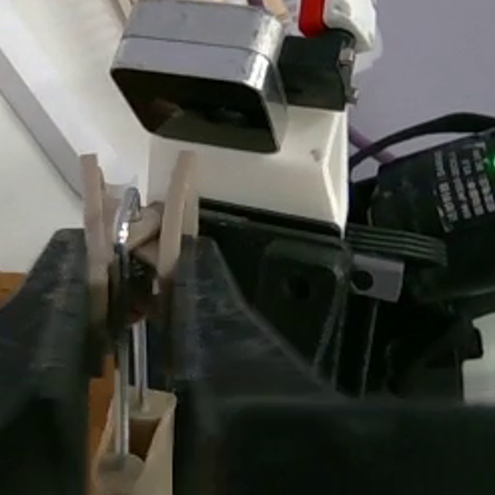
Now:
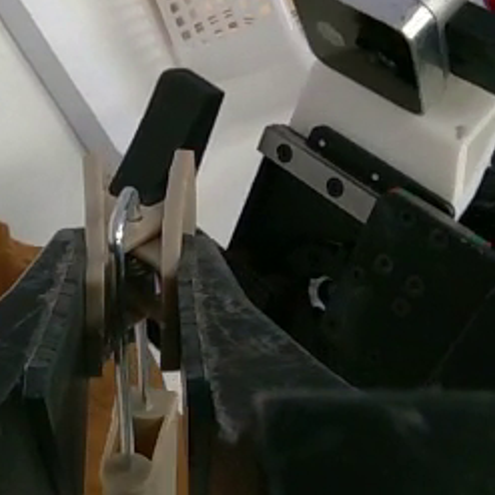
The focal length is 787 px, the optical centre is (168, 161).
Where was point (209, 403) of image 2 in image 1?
on the gripper
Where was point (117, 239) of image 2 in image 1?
moved
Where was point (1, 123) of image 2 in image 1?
out of view
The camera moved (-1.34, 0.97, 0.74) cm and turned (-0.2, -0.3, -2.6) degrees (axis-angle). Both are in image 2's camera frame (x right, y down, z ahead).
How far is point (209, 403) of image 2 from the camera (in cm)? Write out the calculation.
In image 1: it moves with the camera, so can't triangulate
Estimated depth: about 7.2 cm
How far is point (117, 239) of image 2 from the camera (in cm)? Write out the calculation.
In image 1: it moved, so can't triangulate
Estimated depth: about 14.3 cm
